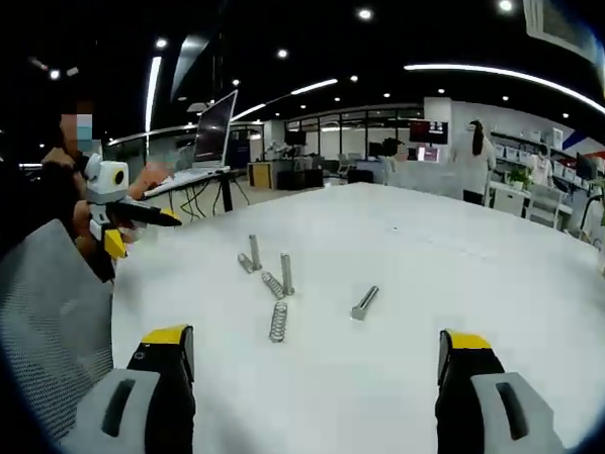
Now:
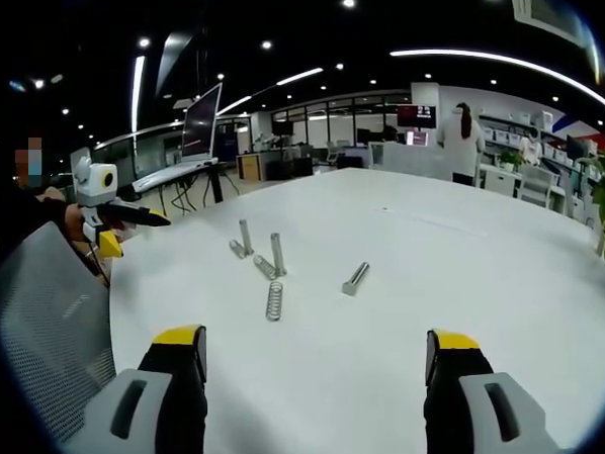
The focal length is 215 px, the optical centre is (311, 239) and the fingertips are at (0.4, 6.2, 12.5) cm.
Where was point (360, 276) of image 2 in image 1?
[369, 300]
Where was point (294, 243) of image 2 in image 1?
[303, 258]
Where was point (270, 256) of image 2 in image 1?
[279, 274]
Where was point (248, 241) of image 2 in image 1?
[257, 256]
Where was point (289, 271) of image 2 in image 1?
[297, 290]
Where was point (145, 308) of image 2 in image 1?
[147, 312]
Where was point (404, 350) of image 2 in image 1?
[410, 376]
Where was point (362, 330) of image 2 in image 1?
[369, 356]
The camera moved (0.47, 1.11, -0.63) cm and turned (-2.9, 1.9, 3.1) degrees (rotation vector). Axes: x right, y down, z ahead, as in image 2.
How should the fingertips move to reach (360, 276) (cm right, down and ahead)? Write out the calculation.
Match in image 1: (369, 300)
Lens distortion: small
Corrected for the turn = (369, 300) rotated by (2.9, -1.9, -3.1) degrees = (364, 285)
Parallax in y = 285 - 276 = 9 px, too small to triangulate
Depth ≈ 26.1 cm
Right of the camera ≈ 6.2 cm
Down from the camera ≈ 4.7 cm
From the fingertips = (right, down, depth) - fingertips = (6.2, 4.7, 26.1) - (0.4, 6.2, 12.5) = (5.8, -1.5, 13.6) cm
If I closed now, would that point be between the fingertips? no
